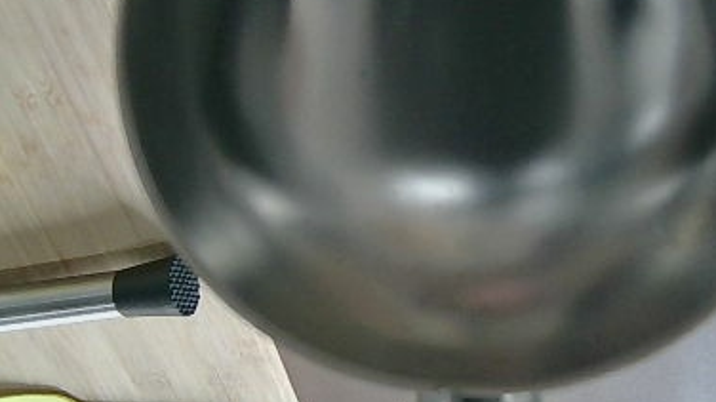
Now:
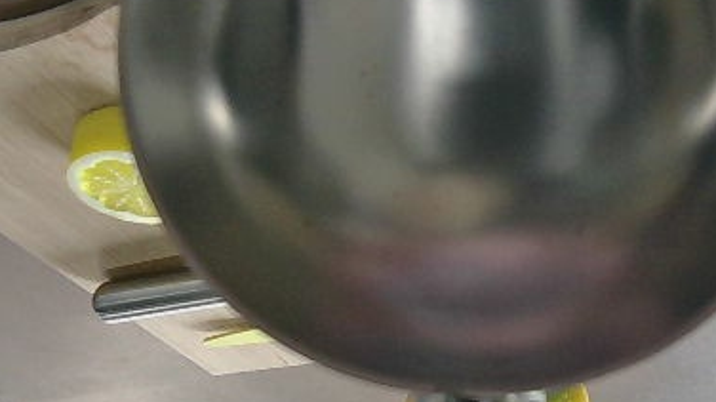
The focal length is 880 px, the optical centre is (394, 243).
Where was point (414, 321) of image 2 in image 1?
moved
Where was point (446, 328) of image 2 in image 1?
moved
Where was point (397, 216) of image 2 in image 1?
moved
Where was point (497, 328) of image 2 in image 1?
moved
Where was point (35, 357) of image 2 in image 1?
out of view
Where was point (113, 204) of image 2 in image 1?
out of view
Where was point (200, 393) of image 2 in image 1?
out of view
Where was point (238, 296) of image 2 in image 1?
on the gripper
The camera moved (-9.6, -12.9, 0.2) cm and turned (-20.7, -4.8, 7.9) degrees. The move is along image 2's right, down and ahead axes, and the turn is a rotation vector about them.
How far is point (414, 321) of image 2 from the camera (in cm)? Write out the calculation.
Match in image 1: it moved, so can't triangulate
Depth by eye ≈ 10.6 cm
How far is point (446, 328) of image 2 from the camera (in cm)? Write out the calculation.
Match in image 1: it moved, so can't triangulate
Depth by eye ≈ 10.5 cm
